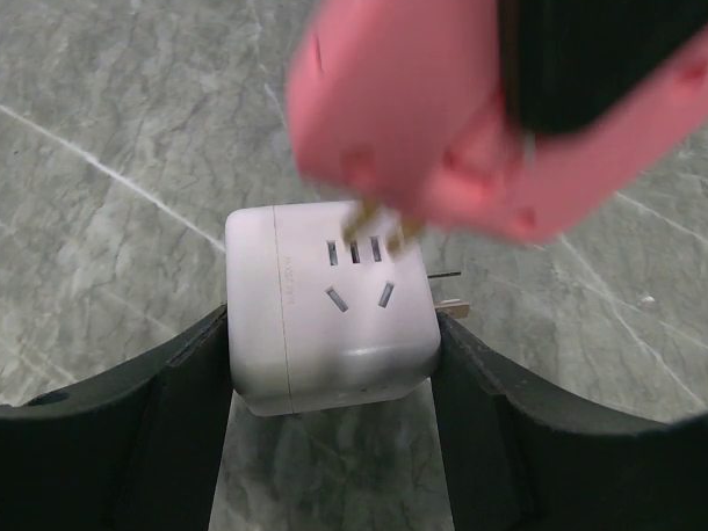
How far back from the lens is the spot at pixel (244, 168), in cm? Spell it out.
twenty-one centimetres

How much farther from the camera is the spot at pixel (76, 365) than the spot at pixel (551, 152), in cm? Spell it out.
ten centimetres

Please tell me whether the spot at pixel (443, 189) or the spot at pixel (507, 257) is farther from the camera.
the spot at pixel (507, 257)

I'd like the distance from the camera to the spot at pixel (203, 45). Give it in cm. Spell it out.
twenty-four centimetres

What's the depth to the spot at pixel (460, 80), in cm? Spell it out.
six centimetres

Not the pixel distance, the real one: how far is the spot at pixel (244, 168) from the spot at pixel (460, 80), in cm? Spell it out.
sixteen centimetres

